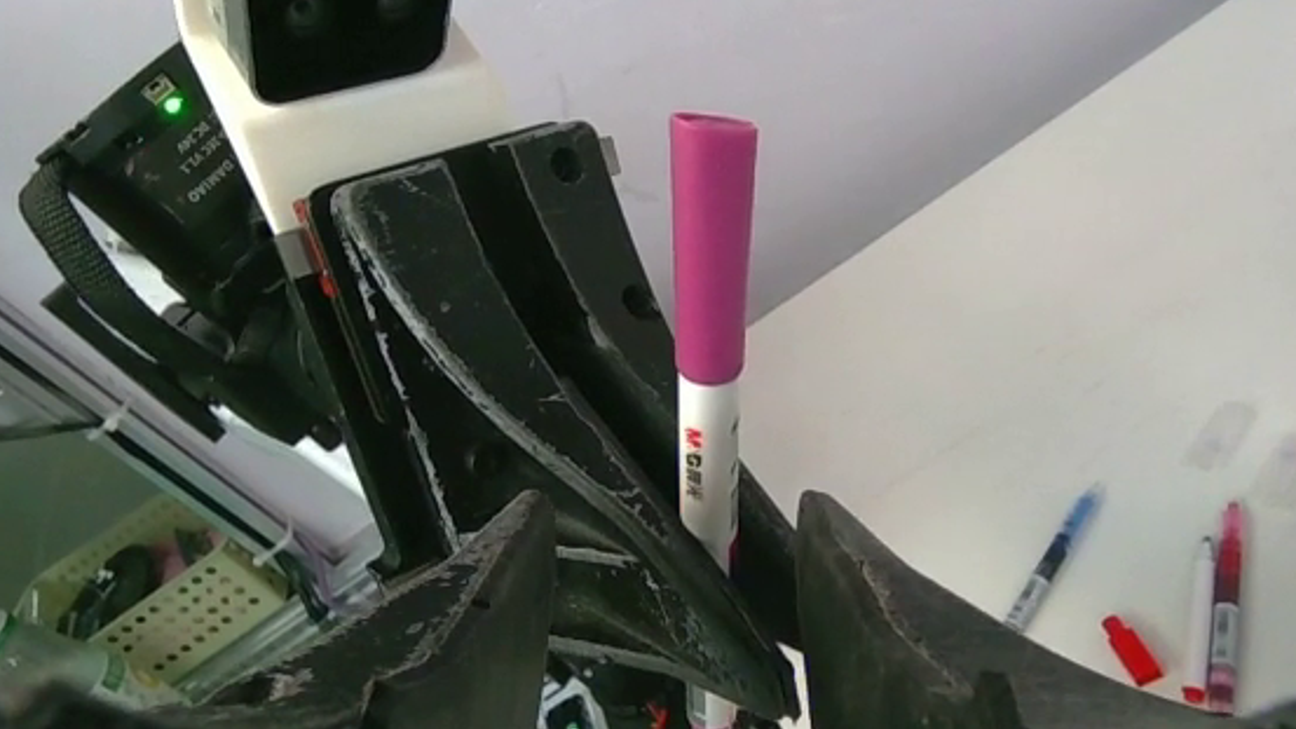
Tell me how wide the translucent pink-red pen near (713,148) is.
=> 1.0 centimetres
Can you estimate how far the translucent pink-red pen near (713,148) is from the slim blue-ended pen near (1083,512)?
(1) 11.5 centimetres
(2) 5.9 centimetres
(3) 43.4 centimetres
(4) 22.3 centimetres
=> 3
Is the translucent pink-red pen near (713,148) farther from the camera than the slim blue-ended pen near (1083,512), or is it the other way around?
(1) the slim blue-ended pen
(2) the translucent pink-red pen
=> 1
